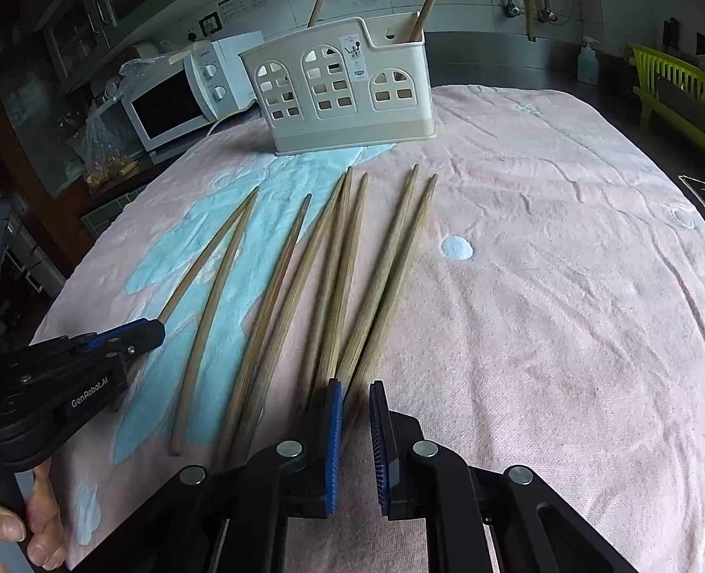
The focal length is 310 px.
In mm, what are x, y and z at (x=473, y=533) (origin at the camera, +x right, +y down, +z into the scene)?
(24, 48, 44)

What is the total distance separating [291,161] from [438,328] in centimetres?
27.0

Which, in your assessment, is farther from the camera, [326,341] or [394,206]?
[394,206]

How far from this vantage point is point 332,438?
84 millimetres

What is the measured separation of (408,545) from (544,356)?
9.9 centimetres

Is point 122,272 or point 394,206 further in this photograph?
point 122,272

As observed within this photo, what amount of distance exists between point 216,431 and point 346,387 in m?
0.070

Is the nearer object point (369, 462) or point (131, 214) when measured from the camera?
point (369, 462)

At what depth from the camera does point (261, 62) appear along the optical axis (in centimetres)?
26.7

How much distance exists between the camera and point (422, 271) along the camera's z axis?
17.3cm

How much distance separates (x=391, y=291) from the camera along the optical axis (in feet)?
0.541

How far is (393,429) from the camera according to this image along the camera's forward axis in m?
0.087

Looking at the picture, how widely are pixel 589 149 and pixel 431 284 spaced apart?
0.883ft

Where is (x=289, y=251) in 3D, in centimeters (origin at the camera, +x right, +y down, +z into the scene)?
(-4.3, -2.4, 21.0)

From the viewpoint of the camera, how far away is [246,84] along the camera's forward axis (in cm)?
74.4

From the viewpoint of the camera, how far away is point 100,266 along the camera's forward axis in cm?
30.4

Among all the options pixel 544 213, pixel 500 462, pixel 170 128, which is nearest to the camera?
pixel 500 462

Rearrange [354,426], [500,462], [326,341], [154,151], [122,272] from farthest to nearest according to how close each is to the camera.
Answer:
1. [154,151]
2. [122,272]
3. [326,341]
4. [354,426]
5. [500,462]

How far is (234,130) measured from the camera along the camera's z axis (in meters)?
0.560

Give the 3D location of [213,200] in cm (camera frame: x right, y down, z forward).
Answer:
(-15.1, -9.7, 31.3)

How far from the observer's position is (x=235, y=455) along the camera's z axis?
12.0 centimetres

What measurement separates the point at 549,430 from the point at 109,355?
7.87 inches

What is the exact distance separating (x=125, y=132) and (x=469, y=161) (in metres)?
1.297
